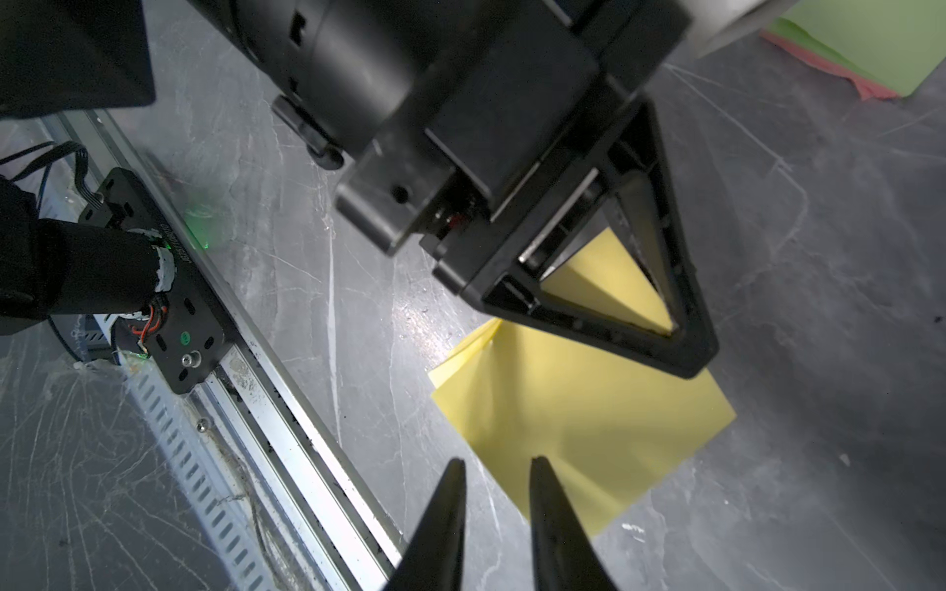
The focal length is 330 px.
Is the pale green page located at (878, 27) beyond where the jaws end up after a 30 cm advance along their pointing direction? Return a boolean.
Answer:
false
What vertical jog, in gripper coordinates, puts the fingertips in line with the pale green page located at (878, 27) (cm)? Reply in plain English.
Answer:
The gripper should go 12.4 cm up.
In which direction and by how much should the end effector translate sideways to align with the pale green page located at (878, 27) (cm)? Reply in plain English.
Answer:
Close to 19.8 cm right.
